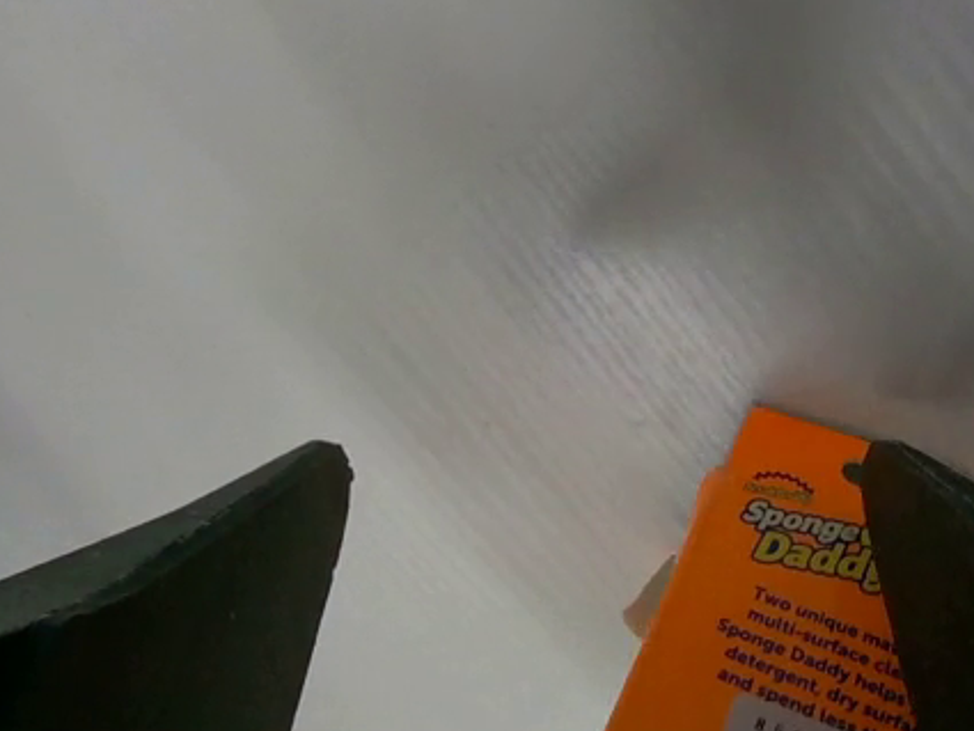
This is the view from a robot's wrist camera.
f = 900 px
How far is the orange pack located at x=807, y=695 from my fingertips, in centimetres? Leave out the unit.
Answer:
4.9
